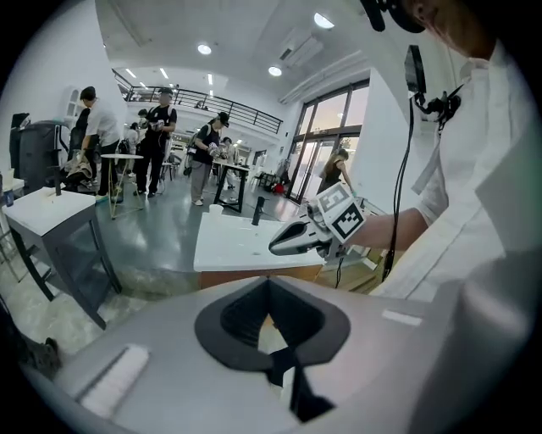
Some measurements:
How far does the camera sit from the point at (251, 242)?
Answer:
0.6 meters.
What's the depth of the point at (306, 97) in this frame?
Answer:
3.9 meters.
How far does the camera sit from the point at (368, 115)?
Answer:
1.9 meters.
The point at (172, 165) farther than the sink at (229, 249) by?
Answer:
2.4 meters.
